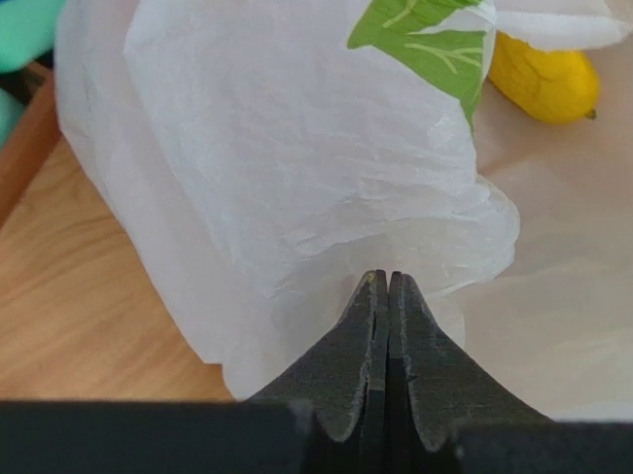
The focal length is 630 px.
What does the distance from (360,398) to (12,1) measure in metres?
0.257

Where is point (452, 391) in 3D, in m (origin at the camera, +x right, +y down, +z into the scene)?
(0.018, 0.021, 0.083)

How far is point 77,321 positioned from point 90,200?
5.8 centimetres

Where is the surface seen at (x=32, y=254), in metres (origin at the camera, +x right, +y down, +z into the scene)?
(-0.132, 0.008, 0.315)

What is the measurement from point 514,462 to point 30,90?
0.953 feet

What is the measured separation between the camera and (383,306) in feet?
0.411

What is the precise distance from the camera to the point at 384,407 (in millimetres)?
86

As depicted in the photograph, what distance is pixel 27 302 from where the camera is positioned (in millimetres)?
314

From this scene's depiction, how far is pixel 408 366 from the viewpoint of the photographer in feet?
0.303

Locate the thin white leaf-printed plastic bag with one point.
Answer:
(316, 147)

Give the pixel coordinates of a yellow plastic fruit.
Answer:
(542, 77)

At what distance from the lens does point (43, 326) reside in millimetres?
315

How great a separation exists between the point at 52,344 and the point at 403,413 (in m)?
0.273

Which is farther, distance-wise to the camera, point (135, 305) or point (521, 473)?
point (135, 305)

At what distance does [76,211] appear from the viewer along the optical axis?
319 mm

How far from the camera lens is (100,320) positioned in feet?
1.052

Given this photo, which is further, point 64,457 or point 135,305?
point 135,305

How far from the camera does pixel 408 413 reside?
0.250 ft

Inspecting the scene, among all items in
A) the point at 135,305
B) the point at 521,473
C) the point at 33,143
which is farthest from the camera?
the point at 135,305
